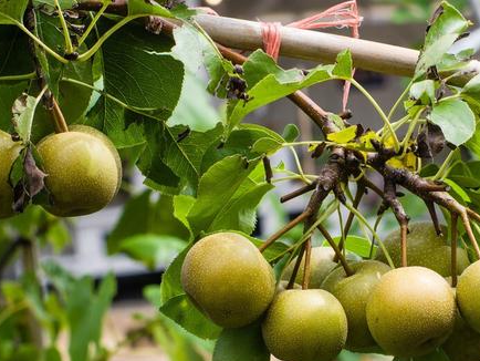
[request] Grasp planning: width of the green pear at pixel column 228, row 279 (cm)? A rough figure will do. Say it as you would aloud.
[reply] seven centimetres
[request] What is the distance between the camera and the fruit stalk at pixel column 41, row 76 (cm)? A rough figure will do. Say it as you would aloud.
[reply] ninety-seven centimetres
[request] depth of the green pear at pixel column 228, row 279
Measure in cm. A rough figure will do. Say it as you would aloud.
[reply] ninety-three centimetres
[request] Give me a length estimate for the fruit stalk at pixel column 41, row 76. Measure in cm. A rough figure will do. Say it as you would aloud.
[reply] nine centimetres
